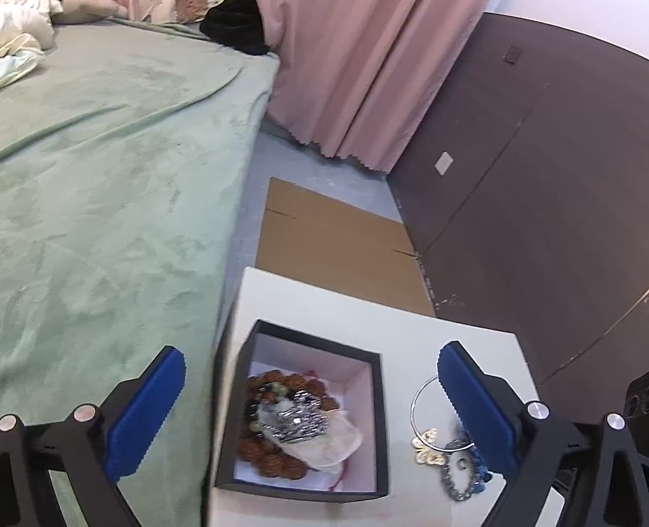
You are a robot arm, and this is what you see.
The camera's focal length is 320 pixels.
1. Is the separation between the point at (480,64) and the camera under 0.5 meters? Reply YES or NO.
NO
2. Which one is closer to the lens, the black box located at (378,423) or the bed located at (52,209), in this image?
the black box
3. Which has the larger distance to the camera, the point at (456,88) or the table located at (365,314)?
the point at (456,88)
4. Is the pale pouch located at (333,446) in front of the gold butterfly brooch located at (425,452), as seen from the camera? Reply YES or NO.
YES
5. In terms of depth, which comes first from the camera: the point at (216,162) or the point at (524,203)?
the point at (216,162)
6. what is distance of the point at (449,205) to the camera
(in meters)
1.236 meters
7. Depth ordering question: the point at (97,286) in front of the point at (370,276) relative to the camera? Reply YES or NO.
YES
